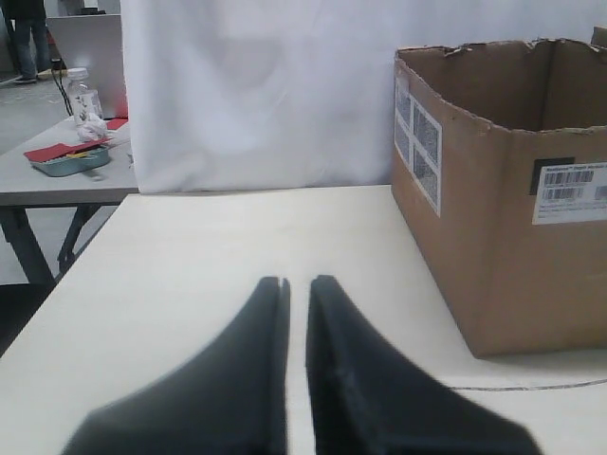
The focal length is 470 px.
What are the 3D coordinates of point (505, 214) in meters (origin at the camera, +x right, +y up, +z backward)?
(0.144, -0.006, -0.332)

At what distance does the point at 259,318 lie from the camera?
0.09 m

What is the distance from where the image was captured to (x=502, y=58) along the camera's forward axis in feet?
2.02

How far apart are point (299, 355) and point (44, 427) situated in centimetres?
34.1

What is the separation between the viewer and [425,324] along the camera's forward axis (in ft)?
1.40

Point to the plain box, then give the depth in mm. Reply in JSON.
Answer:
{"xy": [492, 237], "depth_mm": 343}

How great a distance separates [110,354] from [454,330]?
12.11 inches

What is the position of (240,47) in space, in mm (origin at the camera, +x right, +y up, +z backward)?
(-84, 217, -641)

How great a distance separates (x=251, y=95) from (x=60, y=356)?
41.2cm

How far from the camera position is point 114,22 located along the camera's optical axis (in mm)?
1149

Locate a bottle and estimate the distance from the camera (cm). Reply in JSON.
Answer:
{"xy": [83, 100], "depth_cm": 116.3}

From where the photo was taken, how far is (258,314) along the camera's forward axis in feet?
0.30

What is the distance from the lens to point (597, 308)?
0.37m

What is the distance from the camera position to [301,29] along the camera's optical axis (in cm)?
63.1

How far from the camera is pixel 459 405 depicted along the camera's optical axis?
6.4 cm

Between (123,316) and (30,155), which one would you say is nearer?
(123,316)

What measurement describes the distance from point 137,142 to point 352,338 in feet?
2.21

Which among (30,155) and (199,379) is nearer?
(199,379)

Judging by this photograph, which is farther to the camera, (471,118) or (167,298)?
(167,298)
